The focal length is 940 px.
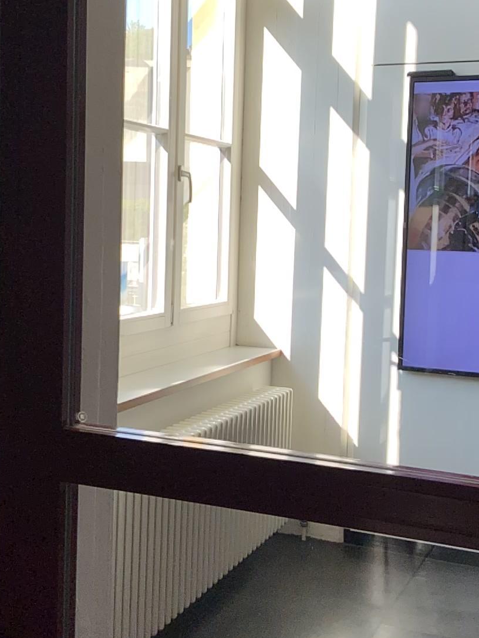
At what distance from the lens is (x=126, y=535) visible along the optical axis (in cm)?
280

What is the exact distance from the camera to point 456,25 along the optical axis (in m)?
3.88

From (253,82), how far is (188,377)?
1.41m

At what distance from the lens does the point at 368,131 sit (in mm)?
4060

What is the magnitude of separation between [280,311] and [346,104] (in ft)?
3.19

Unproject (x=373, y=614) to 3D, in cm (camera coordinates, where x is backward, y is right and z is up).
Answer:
(-350, 49, -109)

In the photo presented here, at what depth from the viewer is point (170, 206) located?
13.4 ft

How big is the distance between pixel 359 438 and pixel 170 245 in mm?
1196

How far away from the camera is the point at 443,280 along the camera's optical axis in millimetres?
3968

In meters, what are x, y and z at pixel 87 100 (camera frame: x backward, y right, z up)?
(-1.99, -0.32, 0.47)

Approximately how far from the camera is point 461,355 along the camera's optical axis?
13.0 feet

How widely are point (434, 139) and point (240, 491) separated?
2.77m

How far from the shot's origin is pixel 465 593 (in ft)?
12.3

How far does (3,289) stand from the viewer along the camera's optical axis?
162 cm

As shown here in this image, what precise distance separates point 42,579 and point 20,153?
0.73 metres

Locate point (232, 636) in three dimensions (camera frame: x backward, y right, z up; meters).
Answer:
(-3.32, -0.02, -1.11)

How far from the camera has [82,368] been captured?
199 centimetres
